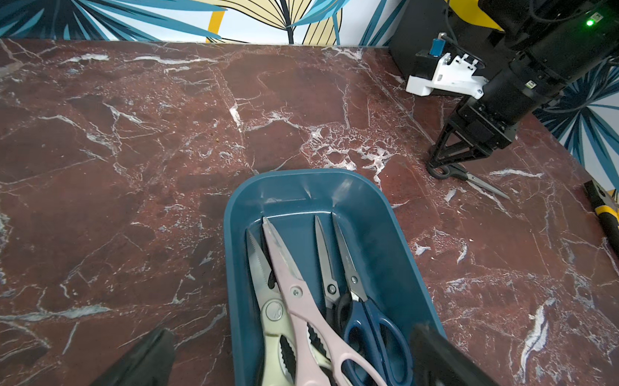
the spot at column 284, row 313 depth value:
0.224 metres
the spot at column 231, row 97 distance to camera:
0.366 metres
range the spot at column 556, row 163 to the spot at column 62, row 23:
0.870 metres
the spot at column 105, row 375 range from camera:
0.064 metres
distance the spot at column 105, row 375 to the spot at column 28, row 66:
0.434 metres
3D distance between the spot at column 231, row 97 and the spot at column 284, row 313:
0.290 metres
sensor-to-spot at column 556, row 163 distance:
0.515 metres
